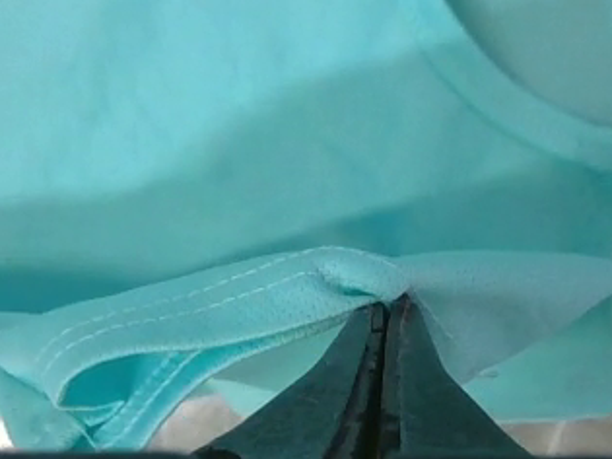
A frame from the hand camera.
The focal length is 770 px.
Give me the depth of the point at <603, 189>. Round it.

approximately 10 inches

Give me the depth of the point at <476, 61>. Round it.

approximately 10 inches

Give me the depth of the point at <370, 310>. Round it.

approximately 5 inches

